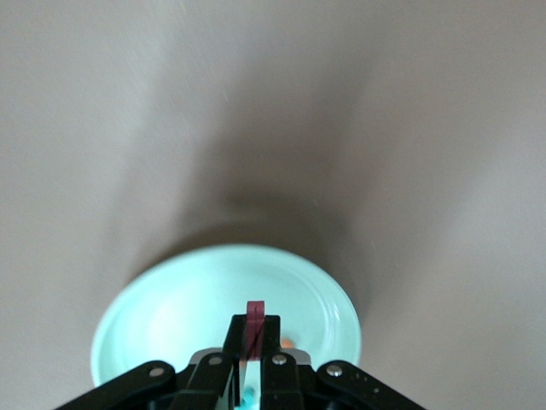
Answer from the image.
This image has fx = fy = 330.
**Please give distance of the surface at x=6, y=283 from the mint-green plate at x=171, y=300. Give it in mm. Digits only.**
109

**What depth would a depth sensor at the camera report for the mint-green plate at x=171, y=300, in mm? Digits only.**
240

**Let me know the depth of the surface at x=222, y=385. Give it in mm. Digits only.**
101

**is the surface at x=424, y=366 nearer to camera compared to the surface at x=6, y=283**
no

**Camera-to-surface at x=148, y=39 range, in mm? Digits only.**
190

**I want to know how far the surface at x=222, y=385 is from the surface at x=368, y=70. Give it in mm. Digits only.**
200

